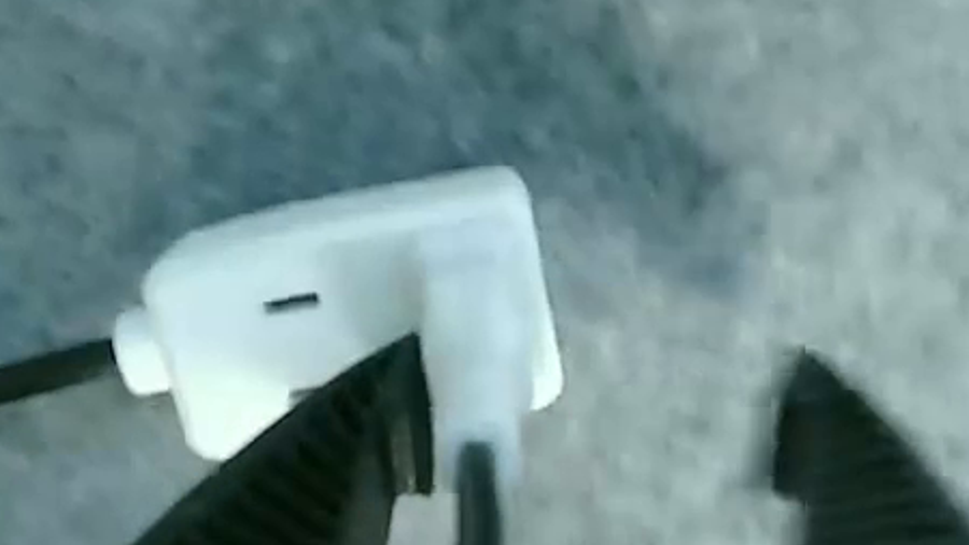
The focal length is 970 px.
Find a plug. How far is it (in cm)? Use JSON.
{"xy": [268, 302], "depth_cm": 13.1}
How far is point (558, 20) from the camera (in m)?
0.132
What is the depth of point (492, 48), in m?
0.134
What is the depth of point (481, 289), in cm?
12.9
